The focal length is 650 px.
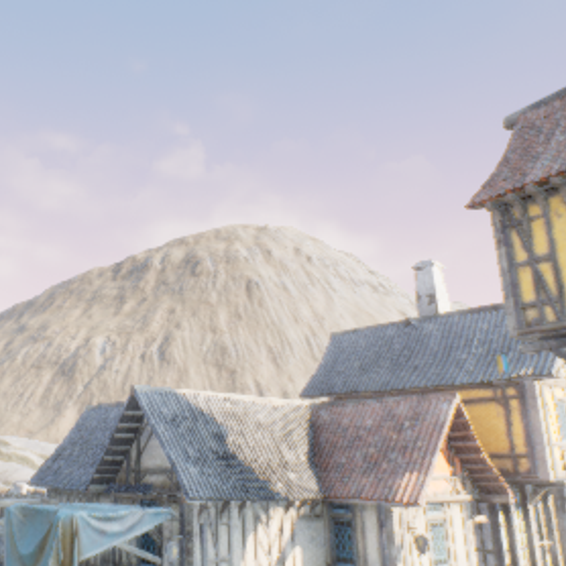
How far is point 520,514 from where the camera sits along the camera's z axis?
25039 millimetres

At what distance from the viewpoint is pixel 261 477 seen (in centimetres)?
1926

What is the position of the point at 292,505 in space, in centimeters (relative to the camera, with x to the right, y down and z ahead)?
(2, 644, 1967)

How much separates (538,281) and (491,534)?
480 inches

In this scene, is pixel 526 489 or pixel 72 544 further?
pixel 526 489

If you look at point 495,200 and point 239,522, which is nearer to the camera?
point 495,200

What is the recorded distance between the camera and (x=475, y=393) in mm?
24273

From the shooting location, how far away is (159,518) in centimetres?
1692

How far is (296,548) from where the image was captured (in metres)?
19.8

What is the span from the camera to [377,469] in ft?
66.6

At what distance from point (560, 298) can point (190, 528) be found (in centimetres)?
1035

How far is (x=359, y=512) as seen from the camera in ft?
65.7

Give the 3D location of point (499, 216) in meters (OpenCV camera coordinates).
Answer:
(4.54, -1.50, 15.74)

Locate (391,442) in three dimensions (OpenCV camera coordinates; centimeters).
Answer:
(294, 473, 2080)

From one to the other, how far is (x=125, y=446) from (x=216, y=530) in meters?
4.03

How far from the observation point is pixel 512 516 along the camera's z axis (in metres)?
23.6

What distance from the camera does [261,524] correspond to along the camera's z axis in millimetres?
18923

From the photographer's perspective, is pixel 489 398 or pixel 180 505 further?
pixel 489 398

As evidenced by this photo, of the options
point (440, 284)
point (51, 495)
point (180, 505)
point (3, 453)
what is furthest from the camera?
point (3, 453)

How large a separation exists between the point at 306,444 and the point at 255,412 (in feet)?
6.50

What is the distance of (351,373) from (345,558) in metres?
9.13

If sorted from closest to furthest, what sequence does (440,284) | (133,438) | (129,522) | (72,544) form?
(72,544), (129,522), (133,438), (440,284)

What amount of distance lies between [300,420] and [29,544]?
1030 cm
